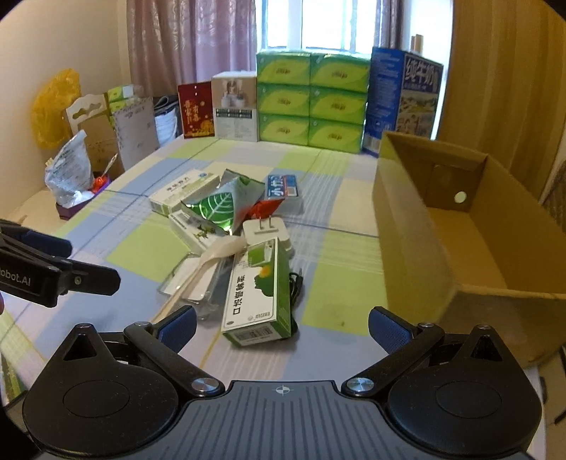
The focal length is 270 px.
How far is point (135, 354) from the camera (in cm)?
6.8
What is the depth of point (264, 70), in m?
0.529
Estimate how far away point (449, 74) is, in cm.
50.1
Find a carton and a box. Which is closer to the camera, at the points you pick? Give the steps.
Carton: pixel (278, 99), depth ≈ 57.7 cm
Box: pixel (258, 302), depth ≈ 23.3 cm
Compare the depths: 23.3 < 57.7
Answer: box
